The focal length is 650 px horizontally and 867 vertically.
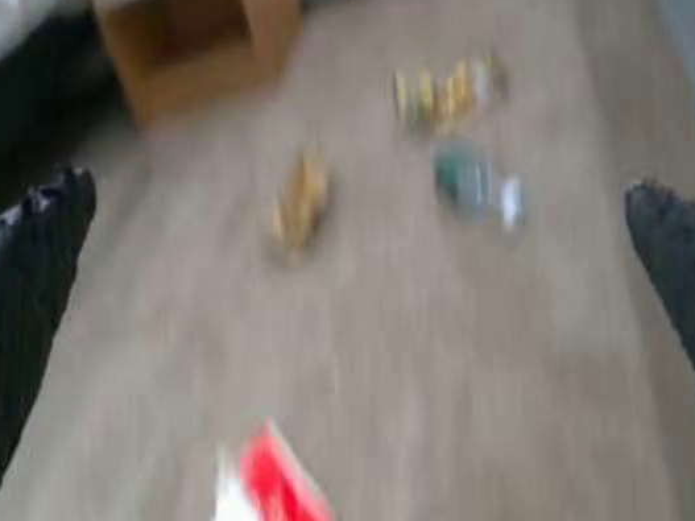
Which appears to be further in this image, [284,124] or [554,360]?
[284,124]

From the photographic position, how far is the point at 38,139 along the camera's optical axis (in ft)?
6.30

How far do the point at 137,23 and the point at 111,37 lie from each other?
122 mm

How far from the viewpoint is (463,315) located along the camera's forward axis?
0.81 m

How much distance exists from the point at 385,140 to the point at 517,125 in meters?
0.24

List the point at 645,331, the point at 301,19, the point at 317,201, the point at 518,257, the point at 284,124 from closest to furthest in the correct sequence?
the point at 645,331 → the point at 518,257 → the point at 317,201 → the point at 284,124 → the point at 301,19

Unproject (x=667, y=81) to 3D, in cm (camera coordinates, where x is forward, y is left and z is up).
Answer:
(98.3, -48.5, 20.6)

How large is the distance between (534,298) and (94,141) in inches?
53.87

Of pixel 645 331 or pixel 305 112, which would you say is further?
pixel 305 112

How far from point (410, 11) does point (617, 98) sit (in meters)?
0.66

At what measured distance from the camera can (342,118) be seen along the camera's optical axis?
1286mm

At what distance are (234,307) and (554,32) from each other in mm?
716

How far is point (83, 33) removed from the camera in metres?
1.59

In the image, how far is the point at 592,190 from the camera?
2.895 feet

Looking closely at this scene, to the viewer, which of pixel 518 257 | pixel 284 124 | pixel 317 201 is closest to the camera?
pixel 518 257

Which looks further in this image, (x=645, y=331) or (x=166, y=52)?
(x=166, y=52)

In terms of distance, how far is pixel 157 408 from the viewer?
0.90 metres

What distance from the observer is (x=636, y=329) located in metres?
0.71

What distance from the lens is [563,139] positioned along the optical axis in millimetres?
980

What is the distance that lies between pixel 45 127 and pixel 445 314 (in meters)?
1.64

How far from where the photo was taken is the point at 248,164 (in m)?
1.30

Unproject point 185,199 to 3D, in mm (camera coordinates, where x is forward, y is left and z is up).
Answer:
(1299, 336, 96)

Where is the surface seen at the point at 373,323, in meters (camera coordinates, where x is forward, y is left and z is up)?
(0.864, -0.034, -0.061)
